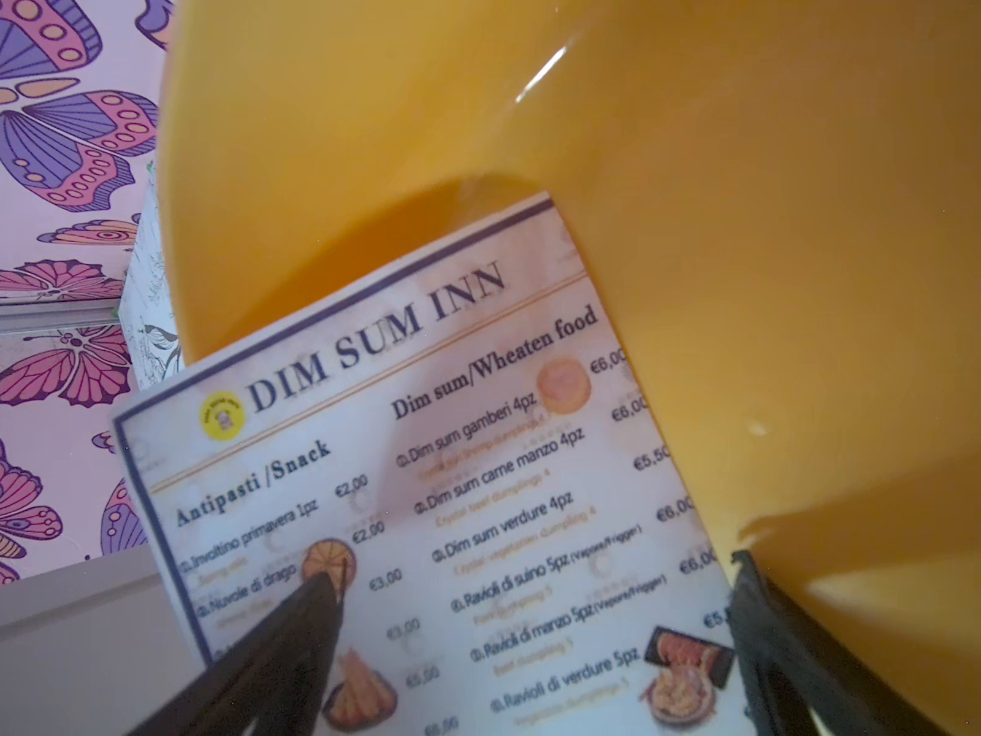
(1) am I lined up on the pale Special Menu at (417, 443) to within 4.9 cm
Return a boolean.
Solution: true
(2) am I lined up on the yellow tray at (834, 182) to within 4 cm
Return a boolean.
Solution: false
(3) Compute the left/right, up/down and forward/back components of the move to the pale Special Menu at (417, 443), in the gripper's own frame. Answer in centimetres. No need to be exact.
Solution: left by 3, up by 2 and forward by 3
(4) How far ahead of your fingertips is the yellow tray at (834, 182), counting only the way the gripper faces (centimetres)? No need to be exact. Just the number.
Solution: 2
